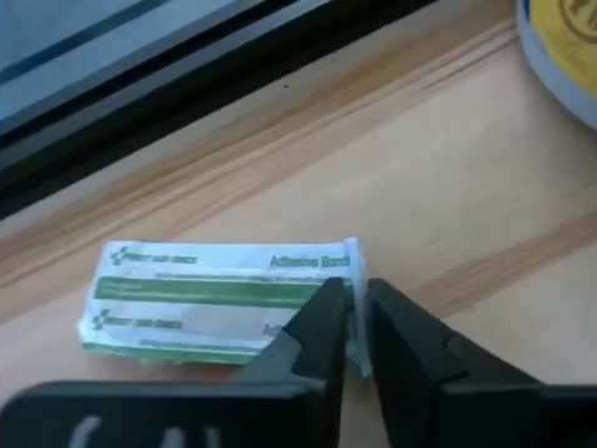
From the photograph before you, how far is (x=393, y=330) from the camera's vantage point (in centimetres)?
7.7

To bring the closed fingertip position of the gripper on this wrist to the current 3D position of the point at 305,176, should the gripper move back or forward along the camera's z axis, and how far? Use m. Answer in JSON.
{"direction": "forward", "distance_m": 0.028}

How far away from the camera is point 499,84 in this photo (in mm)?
130

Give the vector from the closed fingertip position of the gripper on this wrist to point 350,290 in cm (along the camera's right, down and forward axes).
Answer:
(-0.3, -0.2, -0.3)

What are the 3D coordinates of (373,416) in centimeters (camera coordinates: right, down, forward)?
(2.0, 5.1, 10.6)

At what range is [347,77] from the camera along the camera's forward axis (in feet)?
0.477

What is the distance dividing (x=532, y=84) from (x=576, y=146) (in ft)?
0.084

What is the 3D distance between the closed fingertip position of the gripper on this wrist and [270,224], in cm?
4.1

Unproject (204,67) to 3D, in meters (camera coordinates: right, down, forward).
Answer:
(-0.033, -0.055, 0.145)

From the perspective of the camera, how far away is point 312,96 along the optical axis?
0.146m

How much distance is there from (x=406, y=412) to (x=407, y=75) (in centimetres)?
11.2

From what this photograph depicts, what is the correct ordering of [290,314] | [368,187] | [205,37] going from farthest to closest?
[205,37] > [368,187] > [290,314]

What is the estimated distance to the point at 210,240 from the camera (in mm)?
137

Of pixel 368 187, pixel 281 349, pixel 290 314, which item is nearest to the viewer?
pixel 281 349

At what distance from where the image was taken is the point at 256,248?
0.119m

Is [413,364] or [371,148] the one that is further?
[371,148]

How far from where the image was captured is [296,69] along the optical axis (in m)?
0.151

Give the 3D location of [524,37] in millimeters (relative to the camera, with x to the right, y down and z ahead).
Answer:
(74, -61, 127)

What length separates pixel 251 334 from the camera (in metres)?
0.107

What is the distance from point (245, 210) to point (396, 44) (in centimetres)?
8.2

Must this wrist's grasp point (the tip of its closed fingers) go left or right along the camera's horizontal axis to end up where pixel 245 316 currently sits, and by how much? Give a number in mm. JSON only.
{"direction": "left", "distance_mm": 31}

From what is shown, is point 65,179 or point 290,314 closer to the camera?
point 290,314

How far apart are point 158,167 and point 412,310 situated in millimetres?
110

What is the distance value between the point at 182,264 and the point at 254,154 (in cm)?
4.8

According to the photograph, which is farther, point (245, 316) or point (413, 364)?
point (245, 316)

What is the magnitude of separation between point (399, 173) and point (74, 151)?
116mm

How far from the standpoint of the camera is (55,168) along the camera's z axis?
0.495 ft
